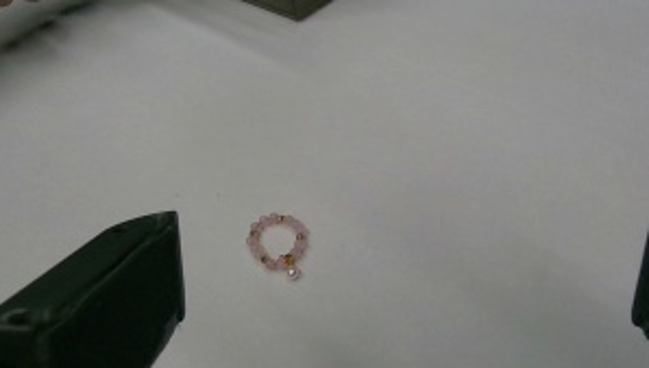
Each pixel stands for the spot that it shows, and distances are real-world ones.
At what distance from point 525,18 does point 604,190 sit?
13.3 centimetres

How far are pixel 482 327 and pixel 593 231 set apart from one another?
5.8cm

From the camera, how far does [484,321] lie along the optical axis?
0.523 feet

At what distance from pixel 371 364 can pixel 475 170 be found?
0.313ft

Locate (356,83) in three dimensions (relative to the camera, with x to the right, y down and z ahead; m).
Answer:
(0.018, -0.056, 0.264)

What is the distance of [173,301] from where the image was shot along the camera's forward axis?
0.283 feet

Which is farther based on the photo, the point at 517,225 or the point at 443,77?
the point at 443,77

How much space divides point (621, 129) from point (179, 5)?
324mm

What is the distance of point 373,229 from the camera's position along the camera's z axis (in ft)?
0.643

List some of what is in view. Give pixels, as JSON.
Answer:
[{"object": "bracelet", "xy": [277, 242]}]

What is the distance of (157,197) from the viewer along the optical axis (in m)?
0.239

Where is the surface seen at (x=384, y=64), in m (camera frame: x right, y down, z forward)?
(0.035, -0.068, 0.270)

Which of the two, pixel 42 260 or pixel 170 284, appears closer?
pixel 170 284

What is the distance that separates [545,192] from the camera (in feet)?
0.617

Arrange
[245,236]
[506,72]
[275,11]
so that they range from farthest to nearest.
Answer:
[275,11] > [506,72] > [245,236]

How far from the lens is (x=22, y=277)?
223 millimetres

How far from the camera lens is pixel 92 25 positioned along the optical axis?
39.0 cm

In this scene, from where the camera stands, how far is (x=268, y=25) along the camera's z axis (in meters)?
0.329
